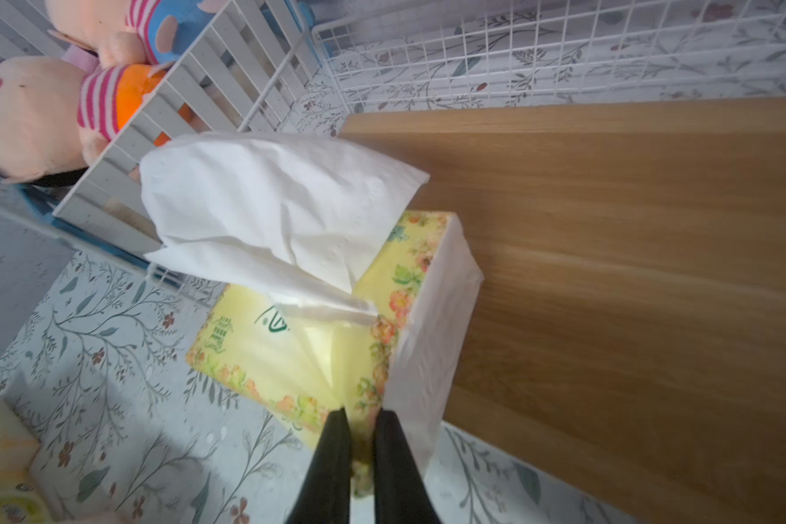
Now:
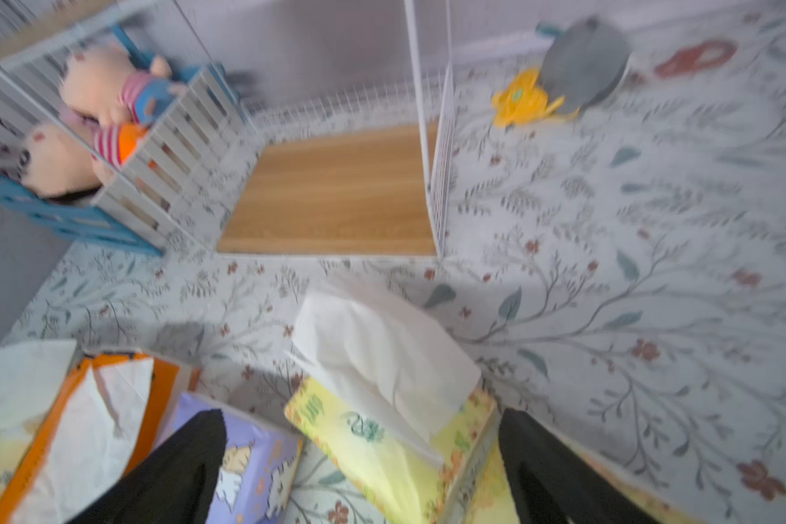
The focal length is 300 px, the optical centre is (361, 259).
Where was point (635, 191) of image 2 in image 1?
out of view
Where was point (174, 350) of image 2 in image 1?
[159, 503]
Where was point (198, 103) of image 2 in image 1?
[246, 33]
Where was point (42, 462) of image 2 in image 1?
out of view
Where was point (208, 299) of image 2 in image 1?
[224, 417]
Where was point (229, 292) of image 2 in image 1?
[259, 424]
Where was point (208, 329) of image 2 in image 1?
[215, 488]
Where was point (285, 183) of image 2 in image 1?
hidden
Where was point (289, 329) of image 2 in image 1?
out of view
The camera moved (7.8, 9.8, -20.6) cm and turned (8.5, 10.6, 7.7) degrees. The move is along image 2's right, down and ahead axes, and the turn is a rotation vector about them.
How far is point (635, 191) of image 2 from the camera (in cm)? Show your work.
Same point in image 1: out of view, so can't triangulate
Depth by eye ≈ 27.8 cm
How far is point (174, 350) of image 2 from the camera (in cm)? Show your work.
Same point in image 1: (159, 503)
Lens distortion: small, but non-square pixels can throw off triangulation
Depth by eye ≈ 35.4 cm
